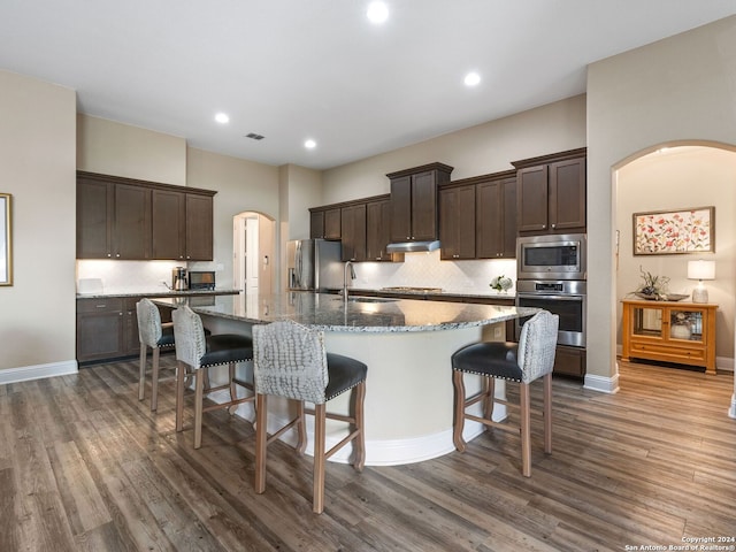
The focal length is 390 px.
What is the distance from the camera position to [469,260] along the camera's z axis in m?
5.46

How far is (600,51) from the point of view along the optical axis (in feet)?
11.9

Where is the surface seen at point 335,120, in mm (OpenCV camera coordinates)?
(-443, -2106, 5234)

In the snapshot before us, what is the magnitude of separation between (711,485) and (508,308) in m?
1.44

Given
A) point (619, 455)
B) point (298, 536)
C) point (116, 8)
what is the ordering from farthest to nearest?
point (116, 8) → point (619, 455) → point (298, 536)

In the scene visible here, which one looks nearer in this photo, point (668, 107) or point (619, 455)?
point (619, 455)

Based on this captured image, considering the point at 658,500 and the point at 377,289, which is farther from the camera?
the point at 377,289

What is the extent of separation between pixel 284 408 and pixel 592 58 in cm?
422

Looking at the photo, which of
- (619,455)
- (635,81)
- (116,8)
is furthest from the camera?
(635,81)

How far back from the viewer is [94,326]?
4707 millimetres

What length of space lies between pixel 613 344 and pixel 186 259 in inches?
221

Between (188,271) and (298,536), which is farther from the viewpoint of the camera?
(188,271)

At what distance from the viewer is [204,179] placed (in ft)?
21.4

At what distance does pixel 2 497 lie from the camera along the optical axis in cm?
200

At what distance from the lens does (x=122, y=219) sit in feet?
16.9

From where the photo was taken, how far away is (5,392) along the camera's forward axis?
372cm

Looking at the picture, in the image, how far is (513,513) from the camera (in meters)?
1.88

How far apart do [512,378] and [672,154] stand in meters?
4.68

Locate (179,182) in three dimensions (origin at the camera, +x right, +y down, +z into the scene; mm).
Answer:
(-2829, -1410, 5828)

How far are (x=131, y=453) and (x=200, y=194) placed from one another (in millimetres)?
4301

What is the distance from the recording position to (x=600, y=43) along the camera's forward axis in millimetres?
3486

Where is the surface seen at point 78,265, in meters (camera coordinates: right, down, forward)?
(-3.81, -0.14, 5.11)

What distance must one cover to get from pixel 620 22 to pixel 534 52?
673mm
